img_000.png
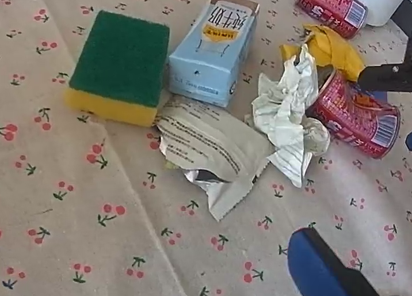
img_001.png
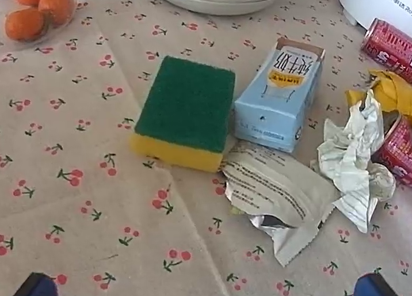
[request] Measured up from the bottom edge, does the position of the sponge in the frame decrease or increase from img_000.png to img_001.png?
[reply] decrease
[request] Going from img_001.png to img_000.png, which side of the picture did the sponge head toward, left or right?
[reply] left
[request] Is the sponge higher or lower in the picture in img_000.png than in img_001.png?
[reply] higher
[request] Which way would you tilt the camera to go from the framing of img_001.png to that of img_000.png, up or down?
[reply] down
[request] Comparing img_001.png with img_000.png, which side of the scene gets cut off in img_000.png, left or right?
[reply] left
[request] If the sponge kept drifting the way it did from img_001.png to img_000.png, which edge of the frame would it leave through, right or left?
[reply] left
